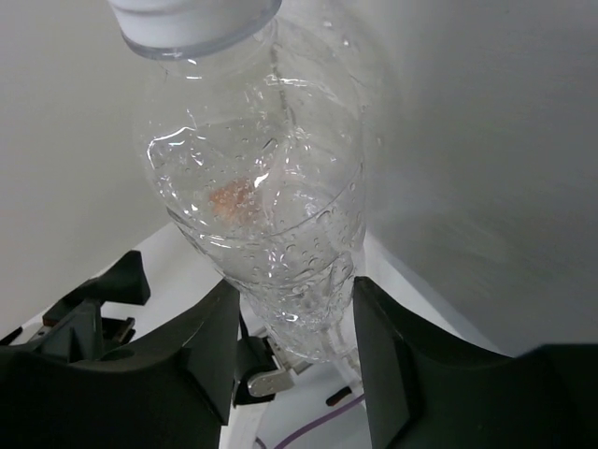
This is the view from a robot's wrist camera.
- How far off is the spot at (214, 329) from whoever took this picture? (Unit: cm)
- 9.5 cm
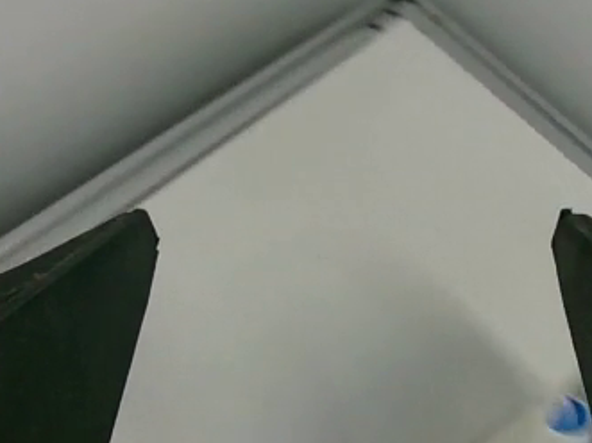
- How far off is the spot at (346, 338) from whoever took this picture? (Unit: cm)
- 53.3 cm
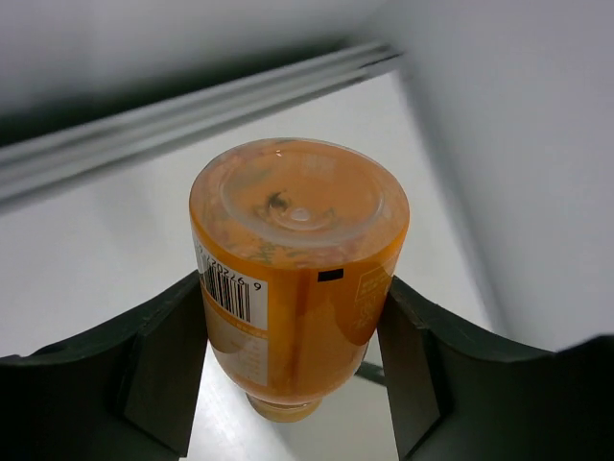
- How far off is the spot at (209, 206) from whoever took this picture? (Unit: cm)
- 9.9 cm
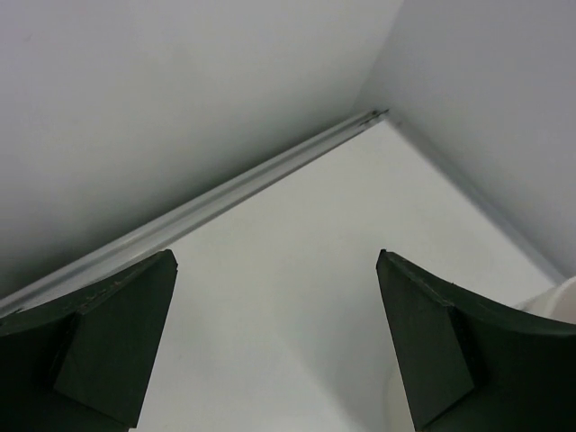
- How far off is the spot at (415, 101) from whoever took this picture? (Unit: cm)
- 66.3 cm
